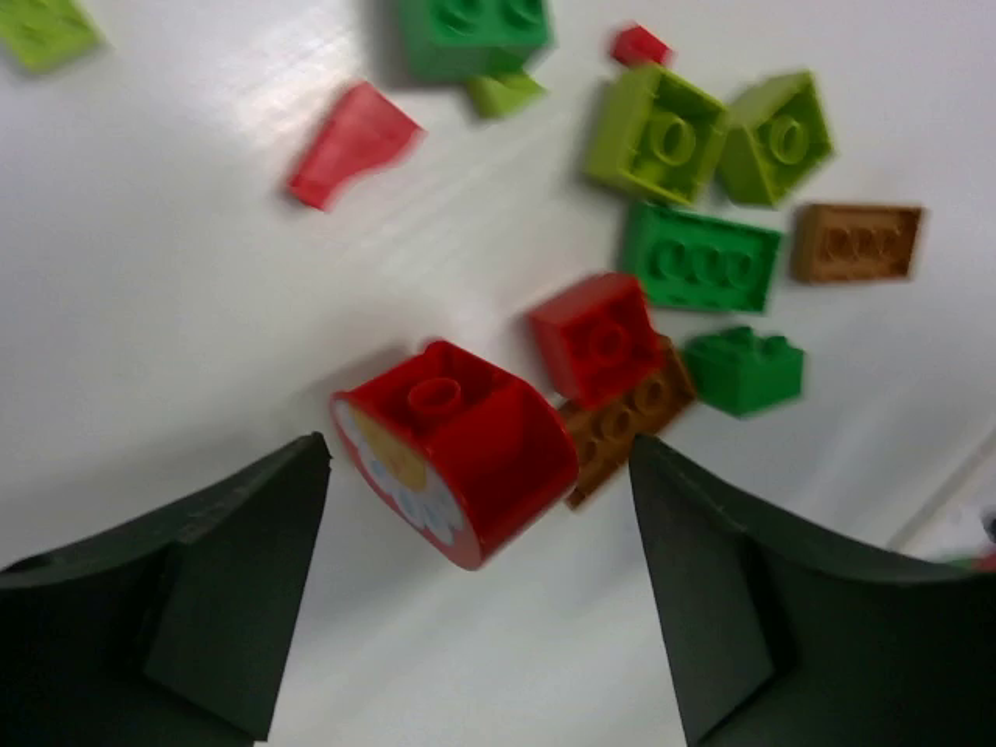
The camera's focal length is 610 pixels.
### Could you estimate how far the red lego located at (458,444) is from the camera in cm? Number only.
13.6

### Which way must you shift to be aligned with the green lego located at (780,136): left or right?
right

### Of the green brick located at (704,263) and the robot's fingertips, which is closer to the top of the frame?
the green brick located at (704,263)

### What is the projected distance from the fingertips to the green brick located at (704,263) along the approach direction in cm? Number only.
8.7

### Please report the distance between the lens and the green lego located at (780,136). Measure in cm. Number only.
19.6

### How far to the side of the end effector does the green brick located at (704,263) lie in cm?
right by 7.9

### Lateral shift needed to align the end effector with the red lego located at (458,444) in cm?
left by 0.3

